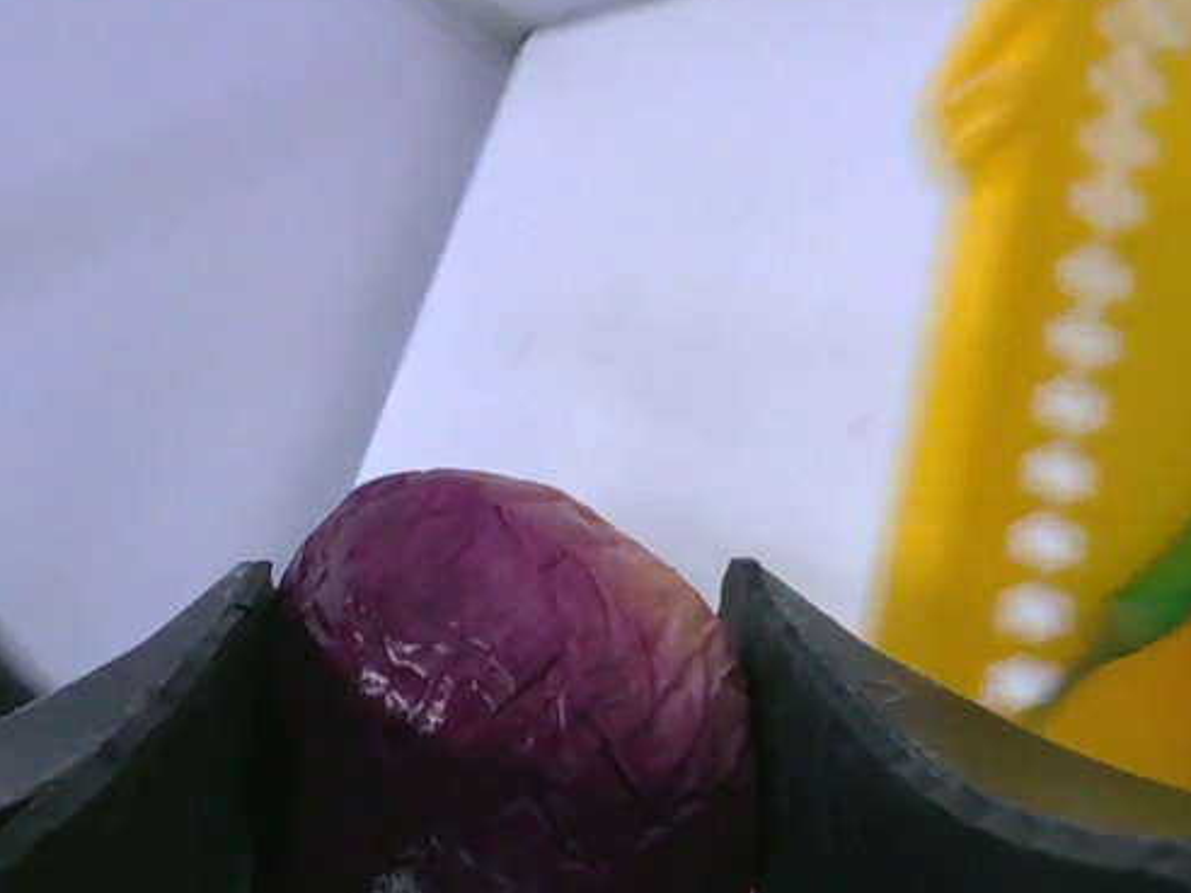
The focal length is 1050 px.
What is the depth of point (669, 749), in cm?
10.6
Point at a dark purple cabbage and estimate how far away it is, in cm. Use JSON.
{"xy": [509, 739], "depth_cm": 10.4}
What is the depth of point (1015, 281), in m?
0.23
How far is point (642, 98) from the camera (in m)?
0.77
